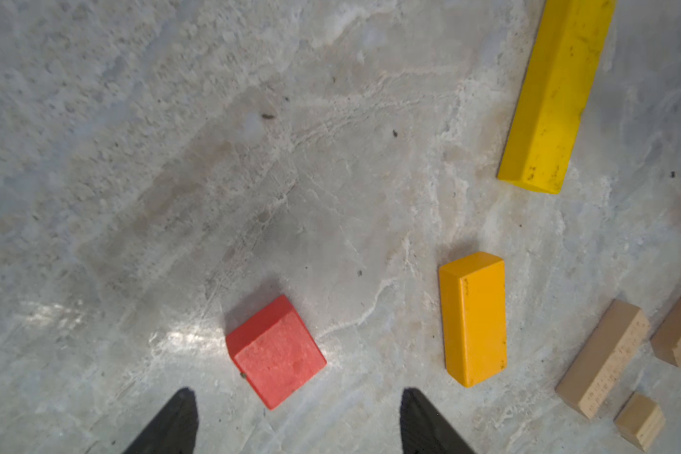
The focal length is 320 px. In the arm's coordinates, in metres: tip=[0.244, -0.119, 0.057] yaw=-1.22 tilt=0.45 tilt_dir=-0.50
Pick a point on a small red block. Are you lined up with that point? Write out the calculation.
Small red block: at (273, 349)
Going straight down, the gripper lands at: (272, 341)
Error right in the image ≈ 0.000 m
Error up in the image ≈ -0.003 m
Image right, in the arm's axes = (cos(yaw), sin(yaw)) = (cos(-1.22), sin(-1.22)) = (0.344, -0.939)
Image up, in the arm's axes = (-sin(yaw), cos(yaw)) = (0.939, 0.344)
Move = error right * image right + error up * image up = 0.000 * (0.344, -0.939) + (-0.003) * (0.939, 0.344) = (-0.003, -0.001) m
New position = tip + move = (0.244, -0.119) + (-0.003, -0.001) = (0.241, -0.120) m
Length of the move = sqrt((-0.003)^2 + (-0.001)^2) = 0.003 m
Lined up (within 0.02 m)? 0.003 < 0.02, so yes
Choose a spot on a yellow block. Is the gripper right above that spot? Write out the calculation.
Yellow block: at (582, 4)
Going straight down, the gripper lands at: (272, 341)
Error right in the image ≈ 0.148 m
Error up in the image ≈ 0.129 m
Image right, in the arm's axes = (cos(yaw), sin(yaw)) = (cos(-1.22), sin(-1.22)) = (0.344, -0.939)
Image up, in the arm's axes = (-sin(yaw), cos(yaw)) = (0.939, 0.344)
Move = error right * image right + error up * image up = 0.148 * (0.344, -0.939) + 0.129 * (0.939, 0.344) = (0.172, -0.095) m
New position = tip + move = (0.244, -0.119) + (0.172, -0.095) = (0.416, -0.214) m
Length of the move = sqrt(0.172^2 + (-0.095)^2) = 0.196 m
Lined up (within 0.02 m)? 0.196 >= 0.02, so no
